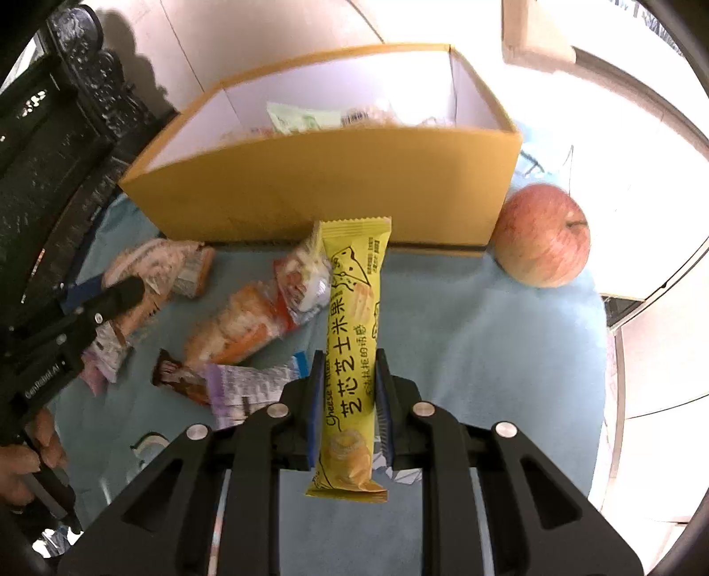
- What depth does the camera see the yellow box @ (354, 186) at? Tell me briefly.
- Roughly 163 millimetres from the viewpoint.
- Identify the one closer to the camera: the yellow cheese bar @ (352, 336) or the blue cloth @ (465, 332). Answer in a sentence.
- The yellow cheese bar is closer to the camera.
- How much is the distance from the yellow box @ (354, 186) to the blue cloth @ (465, 332)? Answer in a sentence.
- That's roughly 125 millimetres.
- Need to know the nearer one: the surface at (400, 485) or the surface at (244, 267). Answer in a sentence.
- That would be the surface at (400, 485).
- Would you say the surface at (208, 349) sits under 100 millimetres away from the camera?
- no
- Estimate how far from the lens the surface at (242, 245) is. Answer in a sentence.
- I'd estimate 249 millimetres.
